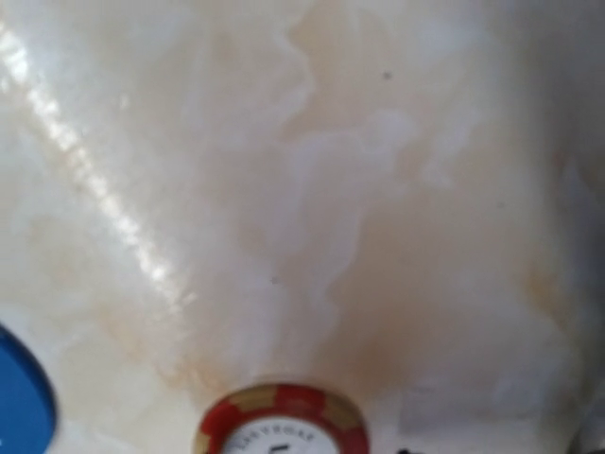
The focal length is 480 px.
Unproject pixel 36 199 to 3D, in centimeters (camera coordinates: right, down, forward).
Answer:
(-5.0, -0.5, 8.5)

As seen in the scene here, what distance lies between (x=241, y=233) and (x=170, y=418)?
0.048 m

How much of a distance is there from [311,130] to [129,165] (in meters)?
0.033

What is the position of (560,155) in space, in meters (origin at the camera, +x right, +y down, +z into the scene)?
(0.048, -0.013, 0.082)

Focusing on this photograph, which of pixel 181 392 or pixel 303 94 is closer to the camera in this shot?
pixel 303 94

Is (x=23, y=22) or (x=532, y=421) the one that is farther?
(x=532, y=421)

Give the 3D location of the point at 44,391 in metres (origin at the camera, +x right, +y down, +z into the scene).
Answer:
(-0.057, 0.037, 0.099)

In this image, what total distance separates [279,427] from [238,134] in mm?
59

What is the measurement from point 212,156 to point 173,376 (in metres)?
0.048

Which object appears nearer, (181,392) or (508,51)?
(508,51)

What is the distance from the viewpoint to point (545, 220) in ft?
0.282

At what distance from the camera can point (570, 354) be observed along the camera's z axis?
0.096 m

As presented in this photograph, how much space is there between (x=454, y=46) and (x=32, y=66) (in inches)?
2.89

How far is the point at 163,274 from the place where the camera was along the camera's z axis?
0.295 feet

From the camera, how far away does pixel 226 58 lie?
0.077 metres

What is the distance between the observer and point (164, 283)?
91mm

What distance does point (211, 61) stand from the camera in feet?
0.253

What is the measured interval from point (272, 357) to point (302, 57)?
0.190 ft

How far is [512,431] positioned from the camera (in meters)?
0.103

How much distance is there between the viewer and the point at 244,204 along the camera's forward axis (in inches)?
3.36

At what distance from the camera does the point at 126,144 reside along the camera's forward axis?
82mm
